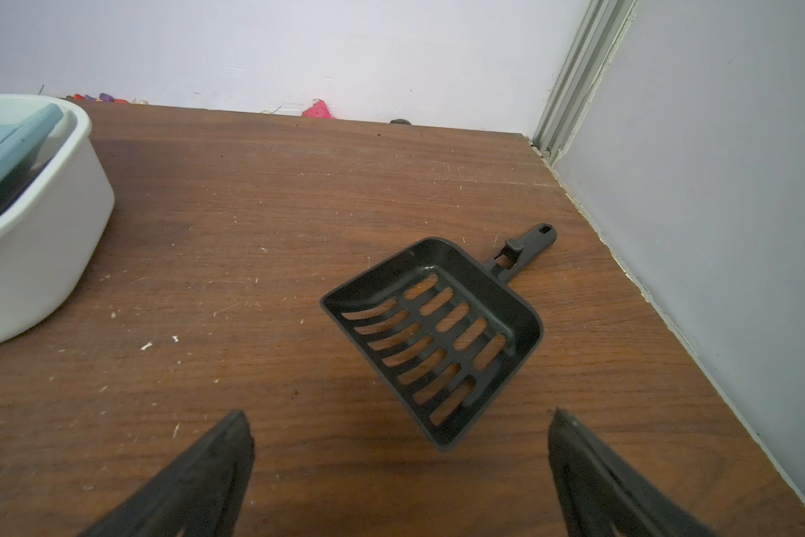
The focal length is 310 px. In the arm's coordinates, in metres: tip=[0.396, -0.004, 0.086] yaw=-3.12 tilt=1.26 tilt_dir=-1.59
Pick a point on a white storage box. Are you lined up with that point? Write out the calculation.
White storage box: at (46, 264)
Where the gripper would land if lowered straight down: (379, 488)
Error right in the picture ≈ -0.187 m
Error up in the picture ≈ 0.081 m
Picture right, in the arm's axes = (cos(yaw), sin(yaw)) = (cos(-3.12), sin(-3.12)) = (-1.000, -0.022)
Picture up, in the arm's axes = (-sin(yaw), cos(yaw)) = (0.022, -1.000)
Move = error right * picture right + error up * picture up = -0.187 * (-1.000, -0.022) + 0.081 * (0.022, -1.000) = (0.189, -0.077) m
Target = tip + move = (0.396, -0.004) + (0.189, -0.077) = (0.585, -0.081) m
Distance to move = sqrt(0.189^2 + (-0.077)^2) = 0.204 m
Lined up (within 0.02 m)? 0.204 >= 0.02, so no
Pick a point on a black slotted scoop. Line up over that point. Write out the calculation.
Black slotted scoop: at (432, 315)
Where the gripper would land if lowered straight down: (379, 488)
Error right in the picture ≈ 0.032 m
Error up in the picture ≈ 0.093 m
Picture right, in the arm's axes = (cos(yaw), sin(yaw)) = (cos(-3.12), sin(-3.12)) = (-1.000, -0.022)
Picture up, in the arm's axes = (-sin(yaw), cos(yaw)) = (0.022, -1.000)
Move = error right * picture right + error up * picture up = 0.032 * (-1.000, -0.022) + 0.093 * (0.022, -1.000) = (-0.030, -0.094) m
Target = tip + move = (0.396, -0.004) + (-0.030, -0.094) = (0.366, -0.098) m
Distance to move = sqrt((-0.030)^2 + (-0.094)^2) = 0.099 m
Lined up to begin with (within 0.02 m)? 0.099 >= 0.02, so no
